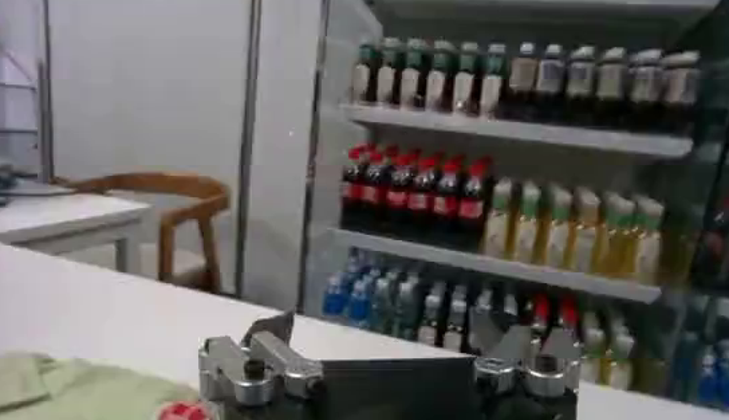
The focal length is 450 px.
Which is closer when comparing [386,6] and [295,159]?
[386,6]

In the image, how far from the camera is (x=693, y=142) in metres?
1.030

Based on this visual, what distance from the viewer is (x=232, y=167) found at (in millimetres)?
2096

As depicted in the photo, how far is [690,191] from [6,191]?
5.345ft

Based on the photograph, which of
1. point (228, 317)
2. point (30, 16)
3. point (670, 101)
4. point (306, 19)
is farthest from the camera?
point (30, 16)

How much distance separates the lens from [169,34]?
6.976 ft

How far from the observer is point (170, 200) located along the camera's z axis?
6.998 ft

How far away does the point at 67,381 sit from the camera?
35.2cm

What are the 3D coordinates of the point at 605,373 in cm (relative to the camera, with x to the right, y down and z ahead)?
(63.7, 43.2, 113.6)

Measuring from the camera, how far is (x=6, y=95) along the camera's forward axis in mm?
2382

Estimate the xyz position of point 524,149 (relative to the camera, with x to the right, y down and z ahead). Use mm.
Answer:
(533, -200, 1469)

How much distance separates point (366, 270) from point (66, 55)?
203.1 cm

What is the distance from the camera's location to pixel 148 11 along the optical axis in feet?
7.056

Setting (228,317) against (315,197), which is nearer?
(228,317)

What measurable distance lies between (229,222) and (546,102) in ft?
5.003

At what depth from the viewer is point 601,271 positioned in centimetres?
112.8

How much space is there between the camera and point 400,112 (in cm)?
122.7

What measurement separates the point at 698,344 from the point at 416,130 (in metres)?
1.001

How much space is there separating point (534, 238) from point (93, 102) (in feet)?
7.467

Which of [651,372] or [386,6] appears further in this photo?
[386,6]

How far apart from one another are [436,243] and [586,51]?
24.24 inches

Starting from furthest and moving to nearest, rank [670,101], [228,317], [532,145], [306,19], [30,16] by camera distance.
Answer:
[30,16]
[306,19]
[532,145]
[670,101]
[228,317]

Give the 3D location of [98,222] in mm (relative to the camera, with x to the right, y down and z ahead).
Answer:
(-576, 26, 967)
